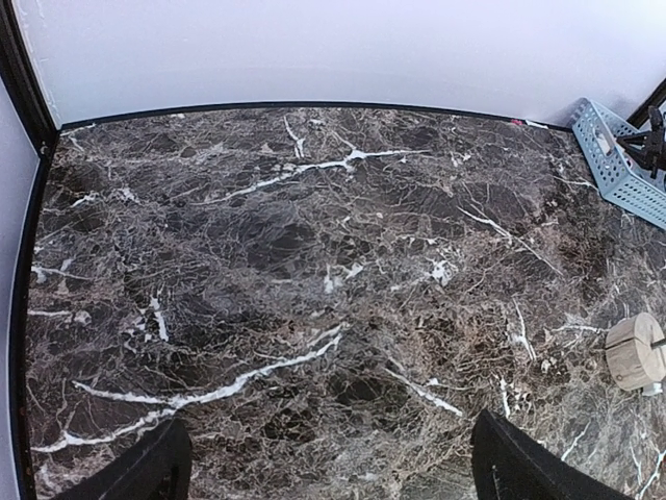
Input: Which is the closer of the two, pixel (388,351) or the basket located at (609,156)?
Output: Pixel (388,351) is nearer the lens.
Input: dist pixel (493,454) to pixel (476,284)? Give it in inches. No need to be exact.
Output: Just about 12 inches.
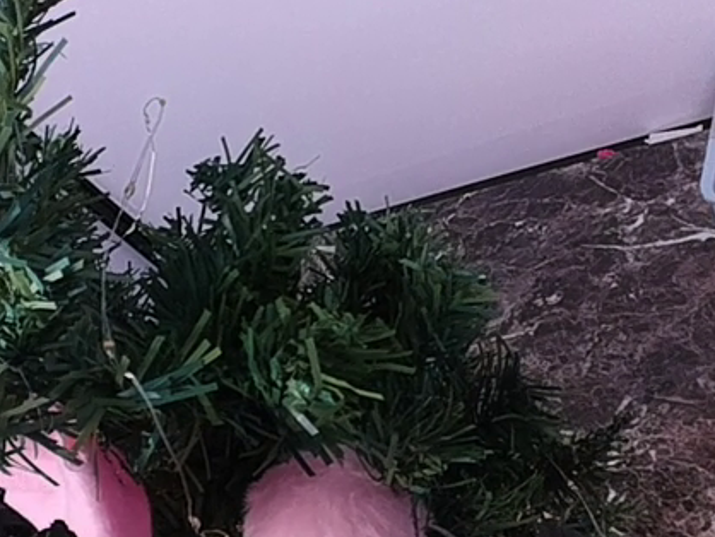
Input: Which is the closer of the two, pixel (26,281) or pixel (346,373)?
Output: Pixel (26,281) is nearer the lens.
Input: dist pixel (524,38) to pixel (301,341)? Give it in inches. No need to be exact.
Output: Just about 20 inches.
